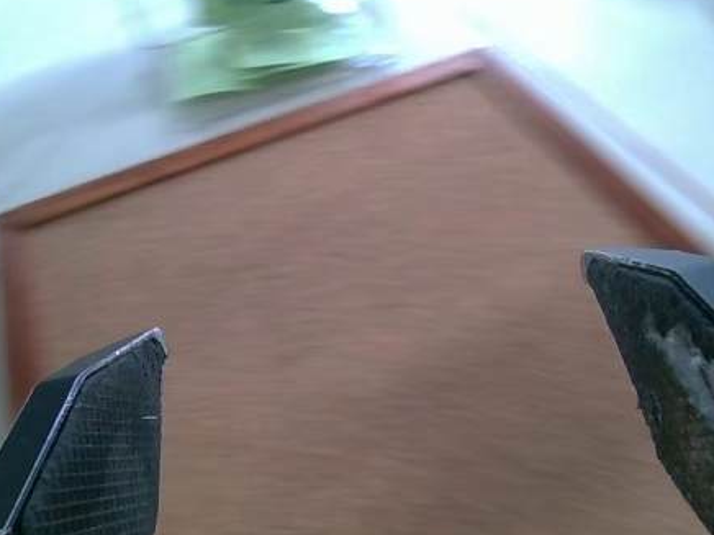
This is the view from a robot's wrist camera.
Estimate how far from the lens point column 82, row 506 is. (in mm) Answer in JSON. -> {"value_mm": 68}
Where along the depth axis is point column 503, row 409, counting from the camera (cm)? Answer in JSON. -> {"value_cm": 24.2}
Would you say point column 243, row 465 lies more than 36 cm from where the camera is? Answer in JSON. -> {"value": false}
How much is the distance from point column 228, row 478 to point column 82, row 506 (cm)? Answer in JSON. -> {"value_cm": 17.0}
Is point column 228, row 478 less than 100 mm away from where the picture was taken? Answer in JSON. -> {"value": false}
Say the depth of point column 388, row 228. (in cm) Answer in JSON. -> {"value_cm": 31.0}
